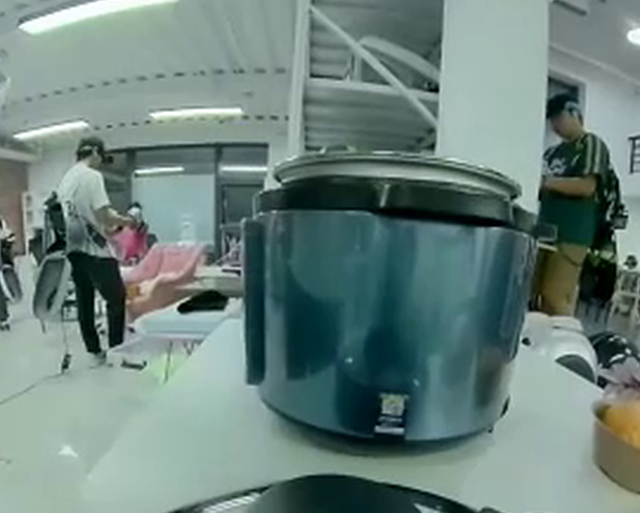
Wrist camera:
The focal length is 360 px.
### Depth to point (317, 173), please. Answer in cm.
25.5 centimetres

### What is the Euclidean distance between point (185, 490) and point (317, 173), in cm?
23.7 centimetres

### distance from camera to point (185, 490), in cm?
20.1 centimetres

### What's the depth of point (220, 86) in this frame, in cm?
481.2 centimetres

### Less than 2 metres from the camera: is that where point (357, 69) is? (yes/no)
Yes

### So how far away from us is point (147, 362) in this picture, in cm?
189.2 centimetres

